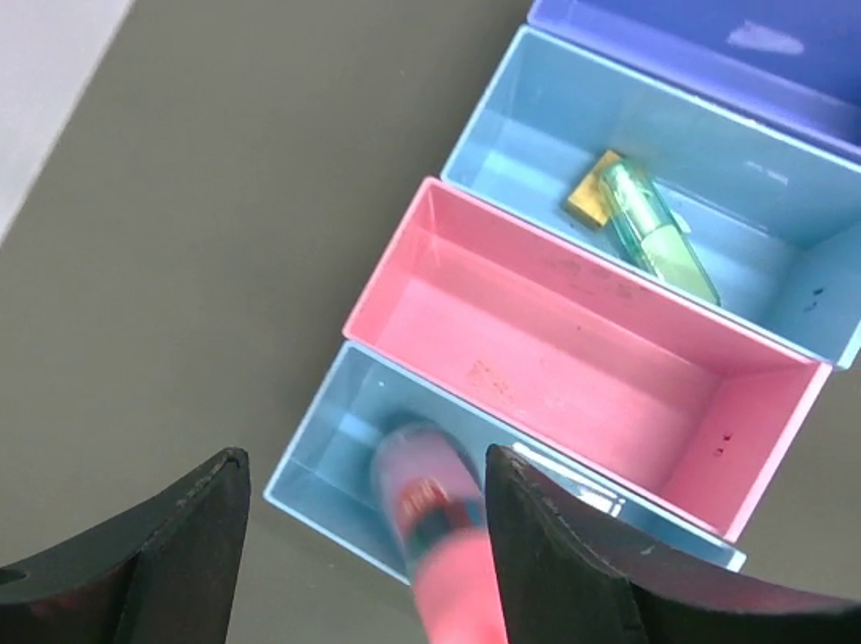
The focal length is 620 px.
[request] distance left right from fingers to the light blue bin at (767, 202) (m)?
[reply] Right 0.181 meters
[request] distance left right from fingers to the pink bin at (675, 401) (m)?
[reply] Right 0.150 meters
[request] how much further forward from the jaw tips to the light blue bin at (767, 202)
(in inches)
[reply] Around 6.3 inches
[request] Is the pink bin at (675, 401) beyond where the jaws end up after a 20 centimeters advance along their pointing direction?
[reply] No
